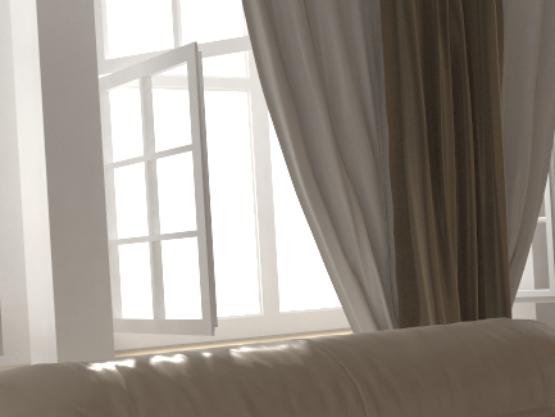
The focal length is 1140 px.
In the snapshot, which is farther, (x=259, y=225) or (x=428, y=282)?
(x=259, y=225)

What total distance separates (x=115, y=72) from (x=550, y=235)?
1790mm

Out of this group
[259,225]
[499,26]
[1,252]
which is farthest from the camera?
[259,225]

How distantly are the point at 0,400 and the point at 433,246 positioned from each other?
1.77 m

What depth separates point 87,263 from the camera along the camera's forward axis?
3.51 meters

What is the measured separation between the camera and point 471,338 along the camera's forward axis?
3056 mm

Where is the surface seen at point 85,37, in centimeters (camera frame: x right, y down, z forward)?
(-61, -54, 357)

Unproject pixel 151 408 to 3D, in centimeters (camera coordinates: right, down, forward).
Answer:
(-27, 42, 238)

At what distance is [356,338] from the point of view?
2924 mm

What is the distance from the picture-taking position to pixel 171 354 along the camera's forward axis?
2.62m

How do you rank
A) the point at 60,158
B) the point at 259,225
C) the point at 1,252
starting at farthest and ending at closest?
the point at 259,225, the point at 1,252, the point at 60,158

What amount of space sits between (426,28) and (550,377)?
51.6 inches

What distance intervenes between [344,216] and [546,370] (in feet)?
2.85

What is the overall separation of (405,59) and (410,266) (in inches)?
26.1

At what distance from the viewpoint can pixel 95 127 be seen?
11.7 feet

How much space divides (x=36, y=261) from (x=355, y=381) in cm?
127

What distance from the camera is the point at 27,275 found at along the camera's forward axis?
3.59 meters

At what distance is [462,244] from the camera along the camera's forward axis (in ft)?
12.9

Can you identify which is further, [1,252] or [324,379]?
[1,252]

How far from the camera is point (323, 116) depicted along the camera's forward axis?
142 inches

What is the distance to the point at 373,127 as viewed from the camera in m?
3.77

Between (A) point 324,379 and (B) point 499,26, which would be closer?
(A) point 324,379

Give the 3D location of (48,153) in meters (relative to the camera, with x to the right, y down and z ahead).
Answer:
(-0.71, -0.17, 3.46)
